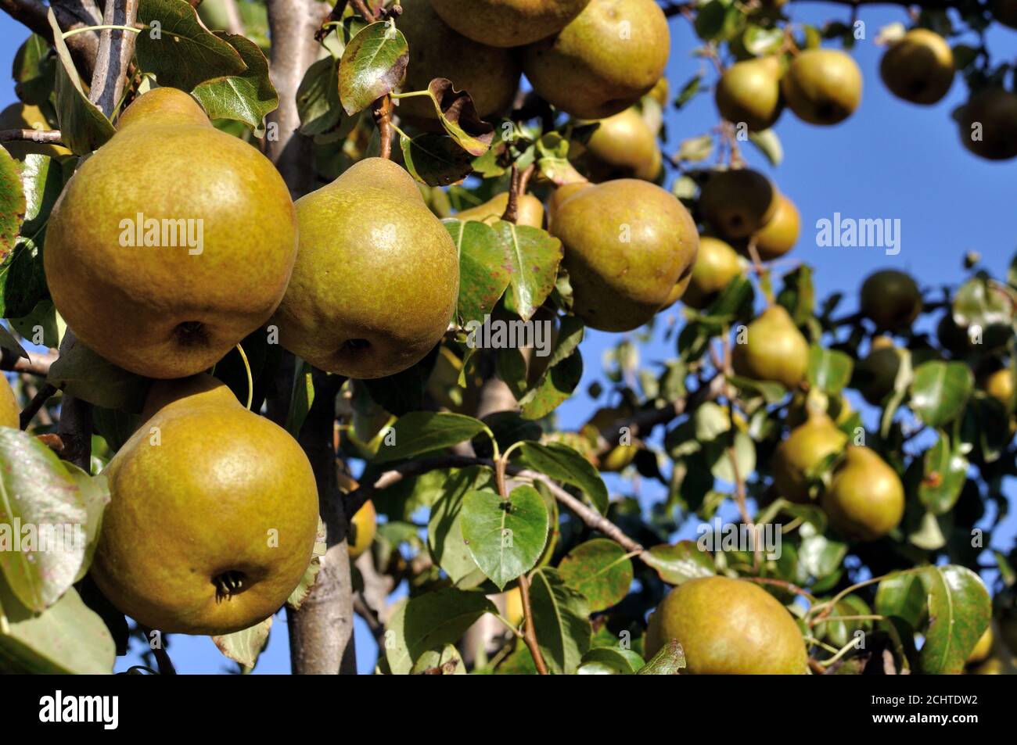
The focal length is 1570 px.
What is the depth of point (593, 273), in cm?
76.6
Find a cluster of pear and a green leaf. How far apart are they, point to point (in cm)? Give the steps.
Cluster of pear: pixel (790, 88), depth ≈ 131.9 cm
Green leaf: pixel (75, 102), depth ≈ 56.6 cm
Gap in the image plane ≈ 41.7 cm
Depth gap = 131.9 − 56.6 = 75.3 cm
Total distance = √(gap in the image plane² + depth gap²) = √(41.7² + 75.3²) = 86.1 cm
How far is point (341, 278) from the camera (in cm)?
56.2
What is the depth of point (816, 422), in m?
1.279
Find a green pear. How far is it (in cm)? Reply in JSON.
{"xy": [170, 240], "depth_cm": 51.4}
